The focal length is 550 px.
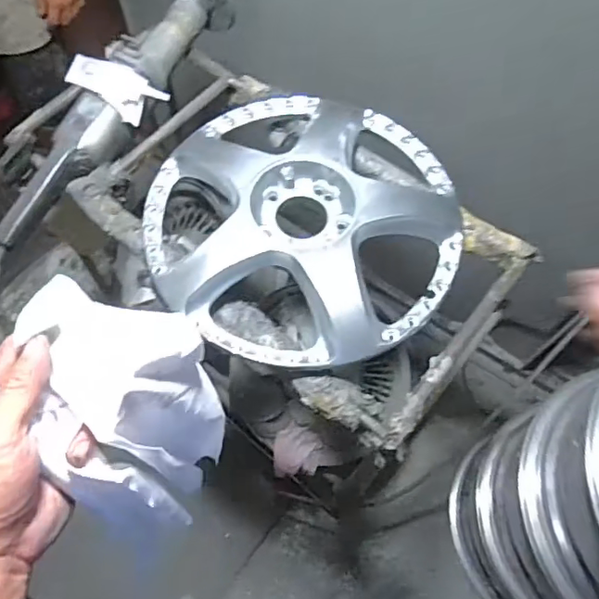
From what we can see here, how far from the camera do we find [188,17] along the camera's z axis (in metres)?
0.888

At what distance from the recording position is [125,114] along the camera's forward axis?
0.802m

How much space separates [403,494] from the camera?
1250 mm

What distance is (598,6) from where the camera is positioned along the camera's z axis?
2.424 feet

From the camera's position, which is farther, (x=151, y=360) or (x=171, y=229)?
(x=171, y=229)

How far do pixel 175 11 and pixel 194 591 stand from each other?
1.123 meters

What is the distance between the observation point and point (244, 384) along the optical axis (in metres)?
1.152

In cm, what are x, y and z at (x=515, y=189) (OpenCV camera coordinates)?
(37.2, -18.9, 98.2)

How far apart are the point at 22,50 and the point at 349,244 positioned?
2.740 ft

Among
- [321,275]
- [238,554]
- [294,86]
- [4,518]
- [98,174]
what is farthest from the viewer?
[238,554]

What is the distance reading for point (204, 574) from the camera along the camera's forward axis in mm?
1179

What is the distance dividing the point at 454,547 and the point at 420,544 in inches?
2.87

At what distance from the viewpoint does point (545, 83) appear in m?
0.848

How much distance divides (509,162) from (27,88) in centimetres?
96.9

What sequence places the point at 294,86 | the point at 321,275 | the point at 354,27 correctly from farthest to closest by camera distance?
the point at 294,86, the point at 354,27, the point at 321,275

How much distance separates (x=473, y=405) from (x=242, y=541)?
0.627 metres

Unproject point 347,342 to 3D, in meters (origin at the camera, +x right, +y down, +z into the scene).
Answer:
(0.056, 0.053, 0.668)

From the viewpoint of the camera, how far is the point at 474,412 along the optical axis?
1.337 m

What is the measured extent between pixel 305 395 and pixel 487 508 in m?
0.607

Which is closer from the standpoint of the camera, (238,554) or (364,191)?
(364,191)

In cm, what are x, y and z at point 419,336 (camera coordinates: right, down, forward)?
(22.2, 7.0, 104.4)

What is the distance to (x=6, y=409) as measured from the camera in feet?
1.040

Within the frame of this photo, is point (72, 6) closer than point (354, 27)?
No
